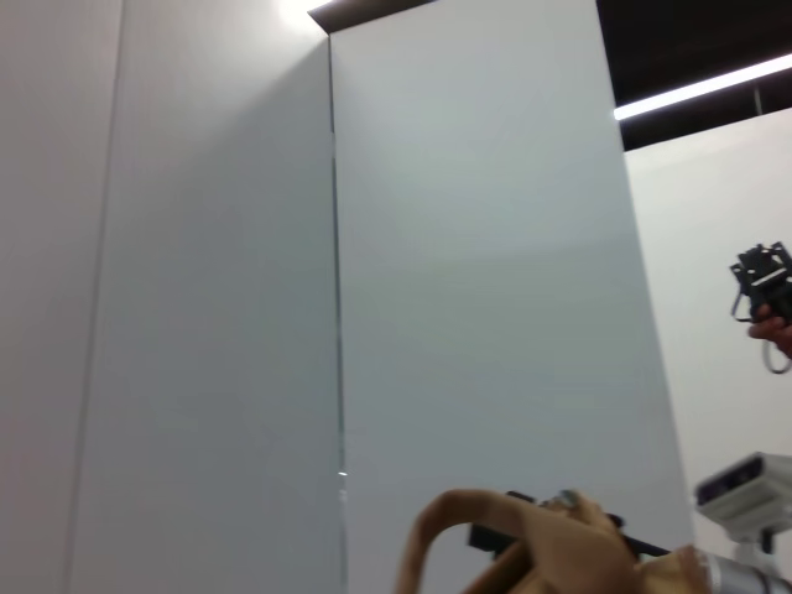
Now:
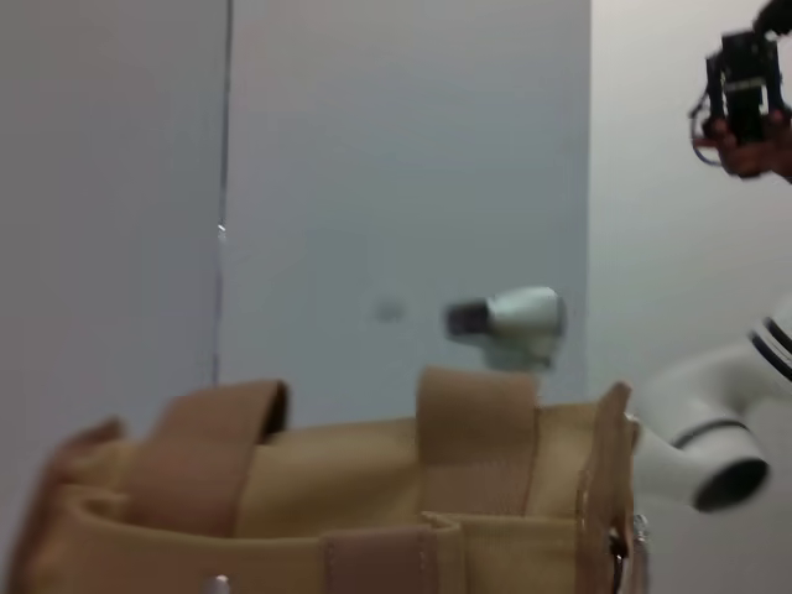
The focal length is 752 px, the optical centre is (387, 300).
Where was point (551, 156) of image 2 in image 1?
[632, 413]
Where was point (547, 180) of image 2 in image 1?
[633, 436]
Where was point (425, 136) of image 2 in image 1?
[512, 405]
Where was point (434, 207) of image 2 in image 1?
[530, 470]
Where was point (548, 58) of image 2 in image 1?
[613, 327]
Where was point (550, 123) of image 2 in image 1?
[625, 383]
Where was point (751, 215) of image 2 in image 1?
out of view
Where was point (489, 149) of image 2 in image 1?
[573, 411]
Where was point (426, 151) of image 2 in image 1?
[515, 419]
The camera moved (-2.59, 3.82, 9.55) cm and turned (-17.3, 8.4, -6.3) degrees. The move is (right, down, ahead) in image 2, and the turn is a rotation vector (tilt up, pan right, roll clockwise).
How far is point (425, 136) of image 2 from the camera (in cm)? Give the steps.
Same point in image 1: (512, 405)
Lens distortion: small
Corrected for the turn = (512, 405) rotated by (17.3, -8.4, 6.3) degrees = (401, 183)
Parallax in y = 183 - 136 = 47 px
Pixels from centre = 183 - 300 = -117 px
Depth = (focal length · move down - pixels from centre · move ahead) / parallax = (752 · 3.82 - (-117) · 9.55) / 47 = (2872.64 - (-1117.35)) / 47 = 3989.99 / 47 = 84.9 cm
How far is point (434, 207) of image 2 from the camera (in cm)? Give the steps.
Same point in image 1: (530, 470)
Lens distortion: small
Corrected for the turn = (530, 470) rotated by (17.3, -8.4, 6.3) degrees = (409, 247)
Parallax in y = 247 - 207 = 40 px
Pixels from centre = 247 - 300 = -53 px
Depth = (focal length · move down - pixels from centre · move ahead) / parallax = (752 · 3.82 - (-53) · 9.55) / 40 = (2872.64 - (-506.15)) / 40 = 3378.79 / 40 = 84.5 cm
